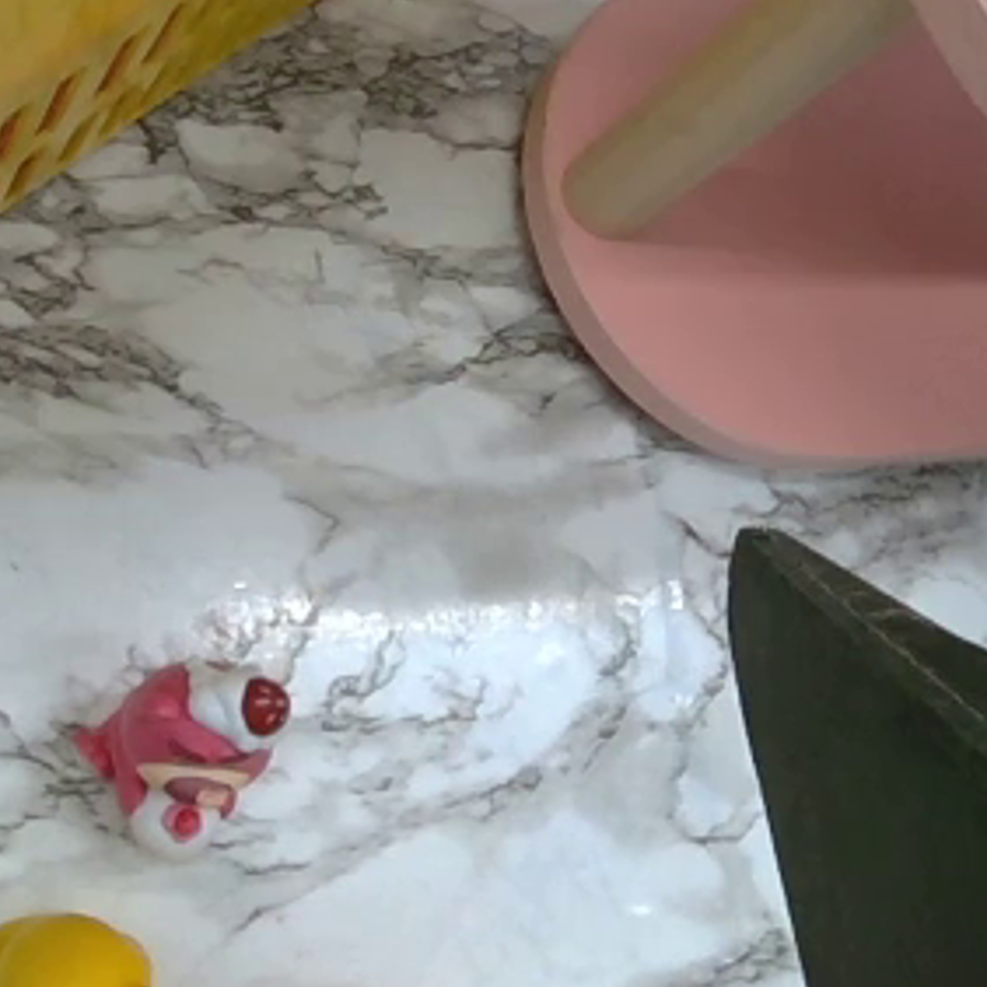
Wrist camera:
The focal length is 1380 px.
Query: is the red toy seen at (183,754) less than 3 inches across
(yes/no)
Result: yes
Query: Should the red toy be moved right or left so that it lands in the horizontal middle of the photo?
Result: right
